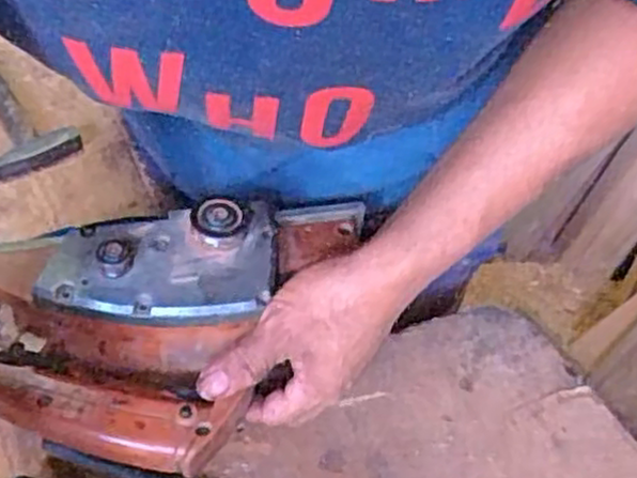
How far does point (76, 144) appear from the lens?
2.417ft

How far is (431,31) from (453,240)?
0.449ft

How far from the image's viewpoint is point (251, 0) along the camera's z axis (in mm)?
322

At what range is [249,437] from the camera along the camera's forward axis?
53.7 cm

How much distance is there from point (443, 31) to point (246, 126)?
13.6cm

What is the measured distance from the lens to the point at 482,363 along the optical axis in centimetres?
58.7

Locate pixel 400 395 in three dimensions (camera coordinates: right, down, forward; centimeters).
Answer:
(5.9, 11.3, 56.5)

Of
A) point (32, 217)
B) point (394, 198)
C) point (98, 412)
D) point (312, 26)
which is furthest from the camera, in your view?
point (32, 217)

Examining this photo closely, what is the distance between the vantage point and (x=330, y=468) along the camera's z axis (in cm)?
52.7

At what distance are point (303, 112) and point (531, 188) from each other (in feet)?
0.446

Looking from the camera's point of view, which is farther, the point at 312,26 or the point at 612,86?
the point at 612,86

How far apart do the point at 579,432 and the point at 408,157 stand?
0.742ft

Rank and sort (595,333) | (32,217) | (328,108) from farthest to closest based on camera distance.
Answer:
(595,333)
(32,217)
(328,108)

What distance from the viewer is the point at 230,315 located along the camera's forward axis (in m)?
0.467

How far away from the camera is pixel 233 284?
473 mm

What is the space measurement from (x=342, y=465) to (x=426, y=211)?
7.61 inches

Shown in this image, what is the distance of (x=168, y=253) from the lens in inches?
19.01

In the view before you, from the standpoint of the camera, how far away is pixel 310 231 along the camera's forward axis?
535 mm

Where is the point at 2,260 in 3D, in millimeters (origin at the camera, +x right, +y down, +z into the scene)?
(-200, 14, 489)

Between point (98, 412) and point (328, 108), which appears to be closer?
point (328, 108)

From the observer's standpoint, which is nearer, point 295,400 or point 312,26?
point 312,26

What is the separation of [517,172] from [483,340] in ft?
0.653

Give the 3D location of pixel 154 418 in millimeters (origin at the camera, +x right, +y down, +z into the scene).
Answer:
(-96, 105, 453)
